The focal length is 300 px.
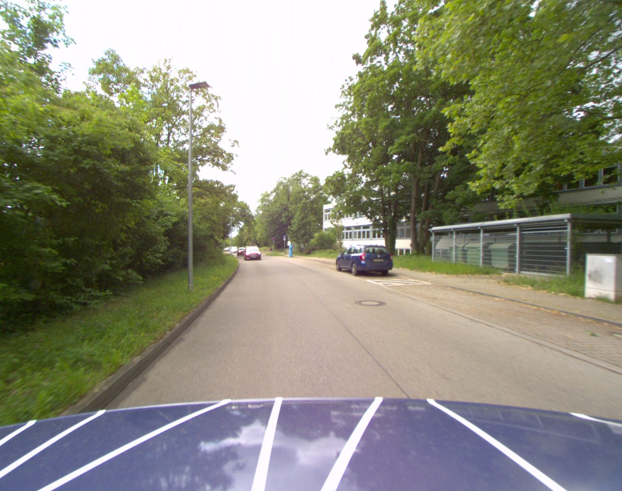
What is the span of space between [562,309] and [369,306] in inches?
169

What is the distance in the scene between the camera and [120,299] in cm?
775

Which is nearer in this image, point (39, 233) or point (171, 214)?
point (39, 233)

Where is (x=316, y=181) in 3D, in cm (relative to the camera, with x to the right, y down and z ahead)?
(72, -1443, 6793)

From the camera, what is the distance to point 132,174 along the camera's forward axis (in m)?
6.33

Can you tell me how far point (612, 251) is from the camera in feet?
40.1

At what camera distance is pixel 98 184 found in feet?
17.0

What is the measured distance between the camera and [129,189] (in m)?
6.42

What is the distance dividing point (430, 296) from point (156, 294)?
337 inches

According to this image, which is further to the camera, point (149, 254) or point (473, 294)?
point (149, 254)

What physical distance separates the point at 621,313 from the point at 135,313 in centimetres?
1067

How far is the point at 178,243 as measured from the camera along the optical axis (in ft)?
52.2

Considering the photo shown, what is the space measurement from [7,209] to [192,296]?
513 centimetres

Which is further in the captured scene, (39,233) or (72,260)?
(72,260)

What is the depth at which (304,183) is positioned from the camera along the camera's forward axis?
7450 centimetres

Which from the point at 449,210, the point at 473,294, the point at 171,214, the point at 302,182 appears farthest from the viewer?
the point at 302,182

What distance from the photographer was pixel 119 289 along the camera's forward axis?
825cm

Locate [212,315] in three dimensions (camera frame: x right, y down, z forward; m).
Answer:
(-2.49, 1.74, 7.13)

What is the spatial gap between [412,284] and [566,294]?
183 inches

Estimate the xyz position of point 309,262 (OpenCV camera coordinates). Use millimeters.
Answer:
(-339, 1672, 29250)

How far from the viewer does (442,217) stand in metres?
25.3

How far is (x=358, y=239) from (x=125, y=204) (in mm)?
47310

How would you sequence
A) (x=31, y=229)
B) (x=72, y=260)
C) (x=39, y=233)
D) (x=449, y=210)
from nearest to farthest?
(x=39, y=233) → (x=31, y=229) → (x=72, y=260) → (x=449, y=210)
